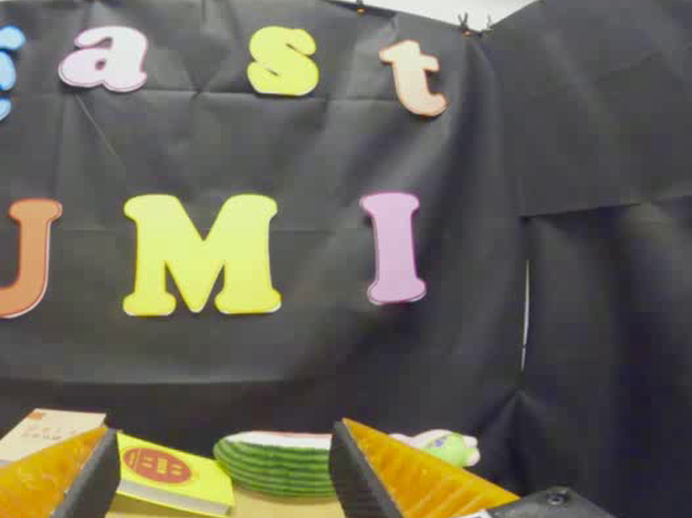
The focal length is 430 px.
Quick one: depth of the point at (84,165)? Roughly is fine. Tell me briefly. It's roughly 850 mm from the lens.
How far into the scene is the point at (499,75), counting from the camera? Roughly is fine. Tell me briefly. It's roughly 1251 mm from the lens.
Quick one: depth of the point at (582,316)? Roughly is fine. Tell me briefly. I'd say 1036 mm.
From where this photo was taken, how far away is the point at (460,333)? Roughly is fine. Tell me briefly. It's 1144 mm away.
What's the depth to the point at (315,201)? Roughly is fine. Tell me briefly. Approximately 1047 mm.
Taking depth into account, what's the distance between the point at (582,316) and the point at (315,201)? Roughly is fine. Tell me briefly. Close to 797 mm.
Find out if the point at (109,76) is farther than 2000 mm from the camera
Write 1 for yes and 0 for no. 0
